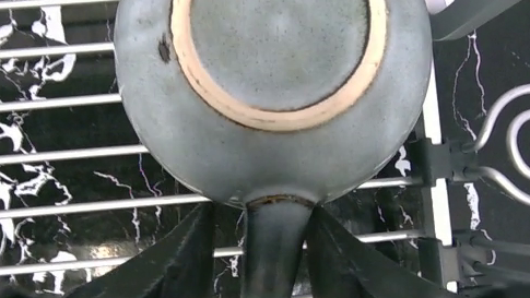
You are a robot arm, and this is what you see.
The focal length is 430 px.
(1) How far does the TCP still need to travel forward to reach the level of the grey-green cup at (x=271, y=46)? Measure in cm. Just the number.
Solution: 1.0
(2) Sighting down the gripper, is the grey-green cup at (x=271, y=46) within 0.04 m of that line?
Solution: No
